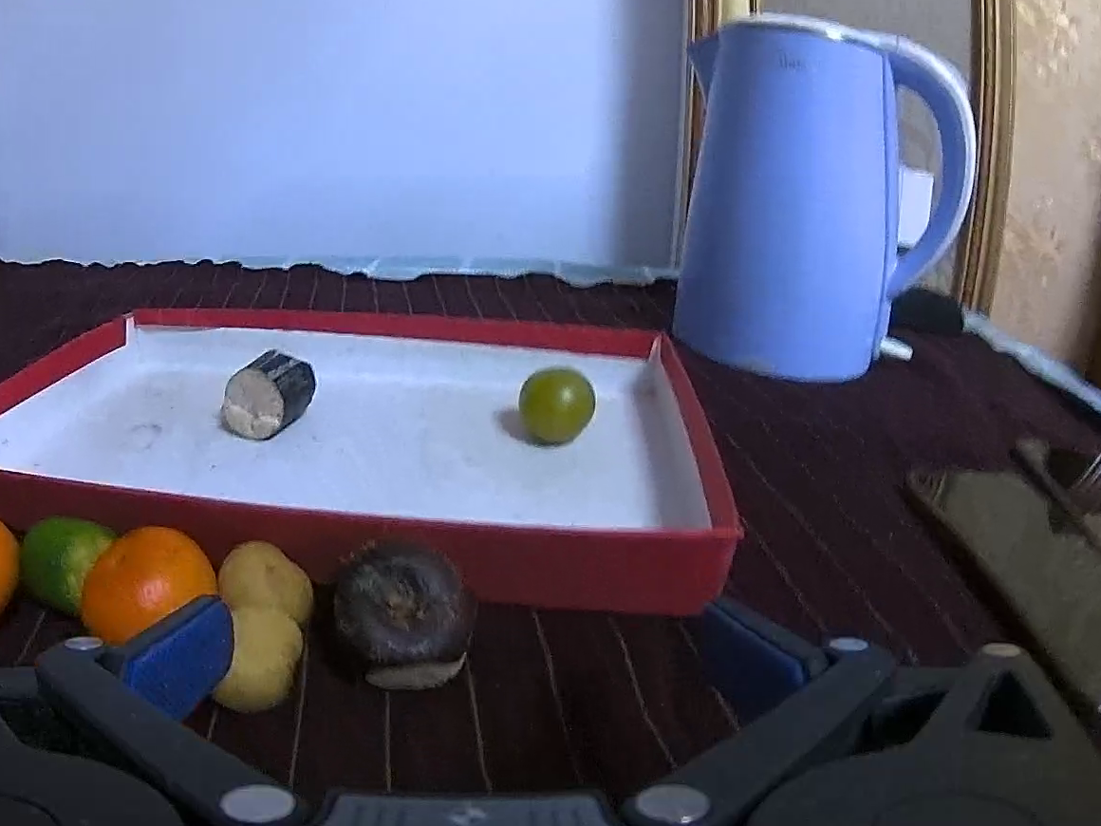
Advising a photographer using on-camera flash on two matching objects: which risks being overexposed, the lime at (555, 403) or the yellow fruit at (260, 573)?
a: the yellow fruit
b: the lime
a: the yellow fruit

Turning the camera which way, right or left, would fail to move the blue kettle toward the centre of the frame?
a: right
b: left
b: left

If the yellow fruit at (260, 573) were in the middle of the frame, which direction, right or left, would the camera turn to put the lime there instead?
a: left
b: right
b: right

If a detector's box for the blue kettle landed squarely on the yellow fruit at (260, 573), is the box displaced to the left or right of where it belongs?
a: left
b: right
a: left

If you walked around to the far side and faced the camera, would the lime be on your right or left relative to the orange fruit at (155, 570)?
a: left
b: right
a: left

